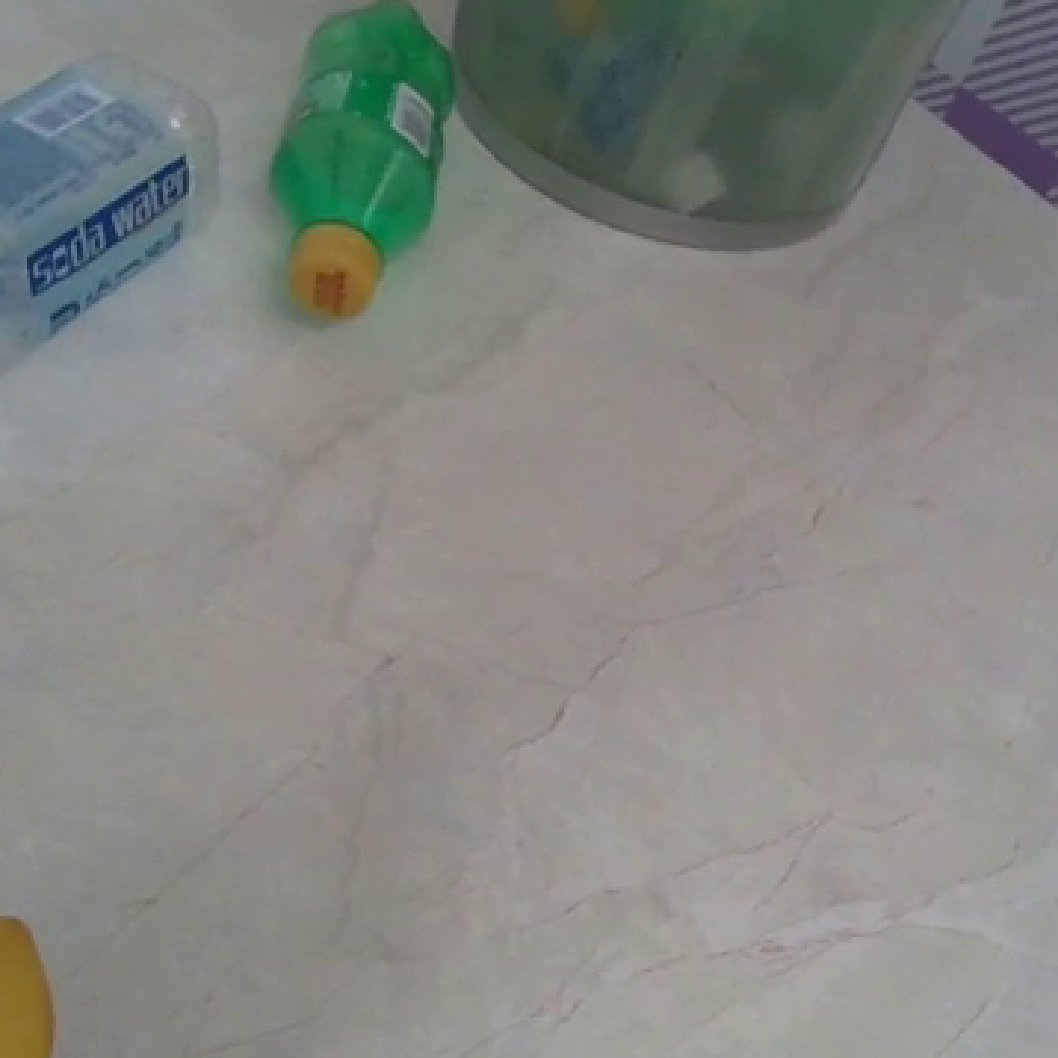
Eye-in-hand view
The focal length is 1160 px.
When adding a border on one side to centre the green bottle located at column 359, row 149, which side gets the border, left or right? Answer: Left.
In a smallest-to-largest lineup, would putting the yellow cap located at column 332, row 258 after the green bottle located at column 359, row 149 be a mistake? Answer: Yes.
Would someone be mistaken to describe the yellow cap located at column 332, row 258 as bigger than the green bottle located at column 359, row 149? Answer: Yes.
